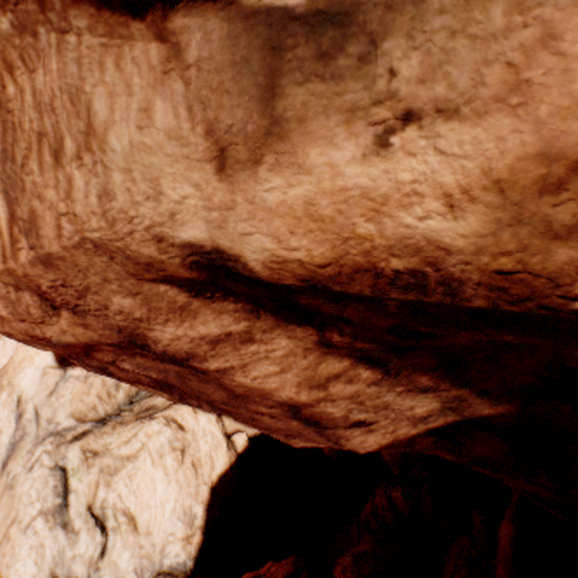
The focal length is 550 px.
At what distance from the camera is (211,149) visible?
2.92 metres

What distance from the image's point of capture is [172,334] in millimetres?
4602

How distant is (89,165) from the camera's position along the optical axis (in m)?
3.41

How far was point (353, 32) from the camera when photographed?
2.62 m

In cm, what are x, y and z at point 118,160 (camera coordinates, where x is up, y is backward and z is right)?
(81, -329, -107)

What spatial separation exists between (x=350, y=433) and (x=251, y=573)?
7.87 metres

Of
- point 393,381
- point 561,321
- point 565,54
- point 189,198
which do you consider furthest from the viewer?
point 393,381

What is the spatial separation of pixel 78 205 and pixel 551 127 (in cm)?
276

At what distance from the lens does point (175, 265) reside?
3694 mm

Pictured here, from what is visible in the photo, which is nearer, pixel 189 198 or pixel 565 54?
pixel 565 54

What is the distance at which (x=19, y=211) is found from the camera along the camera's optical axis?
3852 millimetres

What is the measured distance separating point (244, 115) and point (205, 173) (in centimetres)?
43

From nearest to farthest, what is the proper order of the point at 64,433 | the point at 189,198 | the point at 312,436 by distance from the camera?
the point at 189,198 → the point at 312,436 → the point at 64,433

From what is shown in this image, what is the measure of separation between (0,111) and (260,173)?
2326 millimetres

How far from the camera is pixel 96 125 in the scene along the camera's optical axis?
3292 mm

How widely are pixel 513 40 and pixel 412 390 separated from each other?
357 centimetres

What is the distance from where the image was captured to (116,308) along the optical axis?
4.41m

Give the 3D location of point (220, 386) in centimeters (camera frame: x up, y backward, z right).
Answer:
(-94, -557, -71)

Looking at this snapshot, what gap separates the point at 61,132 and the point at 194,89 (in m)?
1.15

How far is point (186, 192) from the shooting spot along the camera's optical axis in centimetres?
320

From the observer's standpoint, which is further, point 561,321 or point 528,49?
point 561,321

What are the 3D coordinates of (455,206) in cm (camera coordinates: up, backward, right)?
(38, -255, 73)

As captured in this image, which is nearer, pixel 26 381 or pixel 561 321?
pixel 561 321
